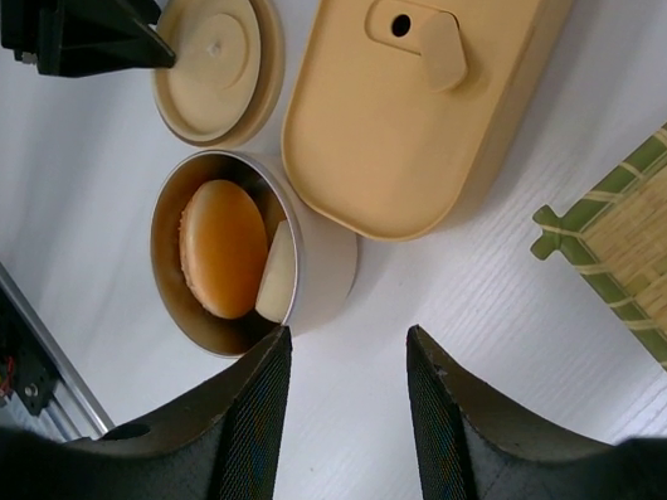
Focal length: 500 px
[request] How close are the fingertips to the lid at <217, 97>, distance-wise?
a) 746 mm b) 425 mm c) 242 mm d) 1311 mm
[reply] c
[request] How should I move, left or right, to get my gripper in line with the oval tan container at <326, 255>?
a) right b) left
[reply] b
[request] What depth would a depth sensor at the camera report for the oval tan container at <326, 255>?
a) 544 mm b) 179 mm c) 376 mm d) 260 mm
[reply] d
